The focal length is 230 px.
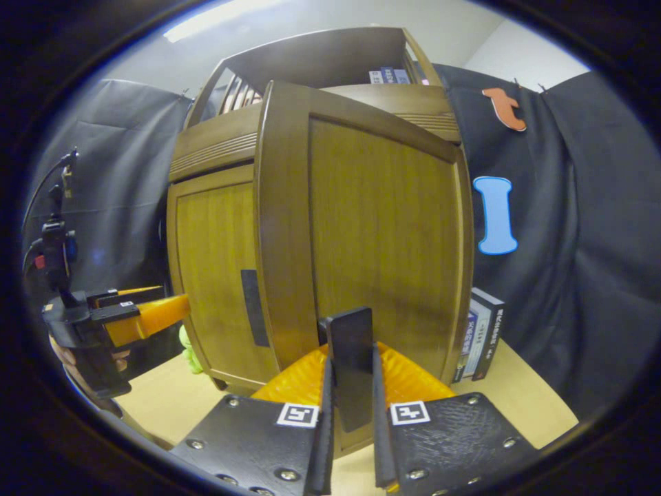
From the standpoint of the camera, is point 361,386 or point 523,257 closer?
point 361,386

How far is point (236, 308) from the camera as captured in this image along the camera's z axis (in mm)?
356

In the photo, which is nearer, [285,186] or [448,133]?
[285,186]

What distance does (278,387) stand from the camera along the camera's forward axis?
0.09 meters

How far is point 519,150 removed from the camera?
1.666ft

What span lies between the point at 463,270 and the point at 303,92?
0.30 metres

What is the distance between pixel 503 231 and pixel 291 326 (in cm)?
74.2

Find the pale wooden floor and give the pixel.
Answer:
[531, 407]

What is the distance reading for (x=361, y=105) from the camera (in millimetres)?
162

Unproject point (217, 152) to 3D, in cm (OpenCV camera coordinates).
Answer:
(-20.4, -19.1, 32.3)

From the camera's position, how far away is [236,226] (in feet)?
1.11

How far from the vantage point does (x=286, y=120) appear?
0.443 feet

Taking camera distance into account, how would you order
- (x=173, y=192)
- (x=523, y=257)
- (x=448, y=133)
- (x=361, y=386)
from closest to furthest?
(x=361, y=386), (x=448, y=133), (x=173, y=192), (x=523, y=257)

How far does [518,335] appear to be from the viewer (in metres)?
0.57

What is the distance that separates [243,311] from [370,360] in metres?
0.29

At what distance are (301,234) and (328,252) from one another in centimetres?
2.5

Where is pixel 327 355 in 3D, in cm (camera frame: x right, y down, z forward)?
(-0.3, 7.4, 12.1)

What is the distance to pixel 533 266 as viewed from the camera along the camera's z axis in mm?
532
